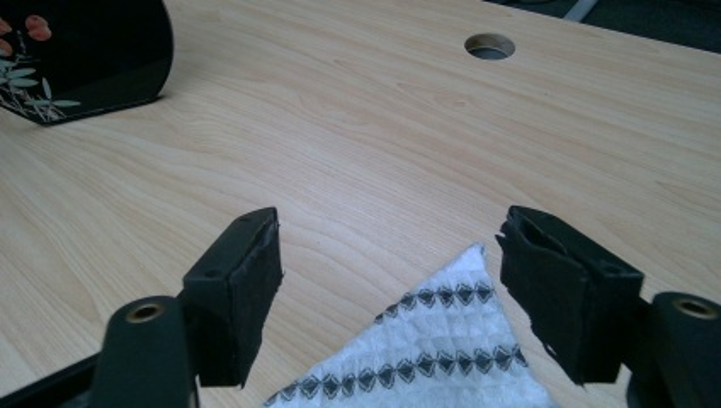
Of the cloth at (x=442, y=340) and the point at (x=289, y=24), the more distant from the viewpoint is the point at (x=289, y=24).
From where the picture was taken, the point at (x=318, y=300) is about 8.9 inches away.
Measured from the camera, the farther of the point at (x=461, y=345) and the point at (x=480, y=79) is the point at (x=480, y=79).
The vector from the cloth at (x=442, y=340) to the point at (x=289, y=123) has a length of 8.7 inches.
